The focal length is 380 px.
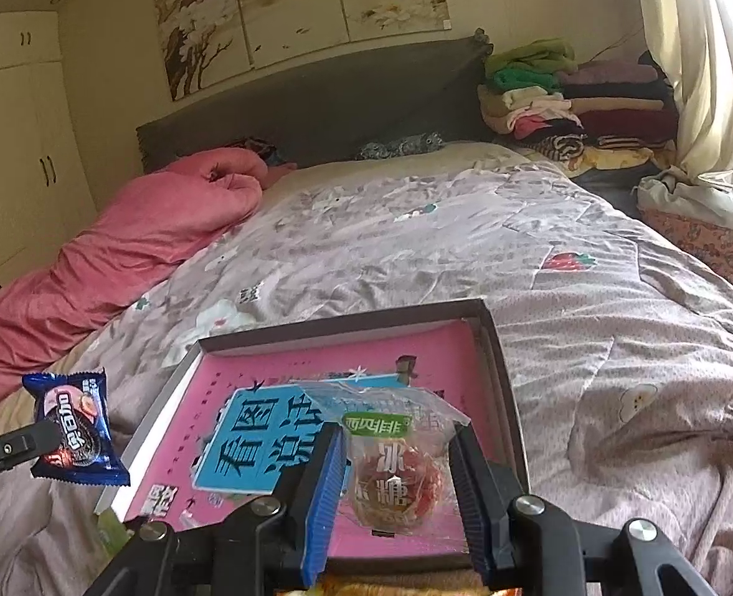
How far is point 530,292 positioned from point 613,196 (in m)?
1.313

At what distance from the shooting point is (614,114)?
130.3 cm

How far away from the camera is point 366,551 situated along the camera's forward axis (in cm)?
17.5

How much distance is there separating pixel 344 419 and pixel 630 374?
214 millimetres

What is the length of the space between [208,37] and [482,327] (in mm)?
2557

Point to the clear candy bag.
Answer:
(395, 459)

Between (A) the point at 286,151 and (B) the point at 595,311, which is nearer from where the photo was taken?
(B) the point at 595,311

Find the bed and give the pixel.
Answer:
[653, 347]

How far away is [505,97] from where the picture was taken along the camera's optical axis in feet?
4.819

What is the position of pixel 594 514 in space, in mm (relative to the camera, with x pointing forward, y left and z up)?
(170, -134, -126)

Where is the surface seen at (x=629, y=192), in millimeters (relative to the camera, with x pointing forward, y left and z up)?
(1270, -1071, 466)

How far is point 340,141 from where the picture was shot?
1946 millimetres

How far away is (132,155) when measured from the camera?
2.201 metres

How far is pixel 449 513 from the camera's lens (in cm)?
11.5

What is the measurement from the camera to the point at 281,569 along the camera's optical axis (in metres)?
0.061

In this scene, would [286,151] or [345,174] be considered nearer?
[345,174]

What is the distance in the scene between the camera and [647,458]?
0.615 feet

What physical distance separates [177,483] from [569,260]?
489 millimetres

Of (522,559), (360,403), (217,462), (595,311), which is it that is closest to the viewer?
(522,559)
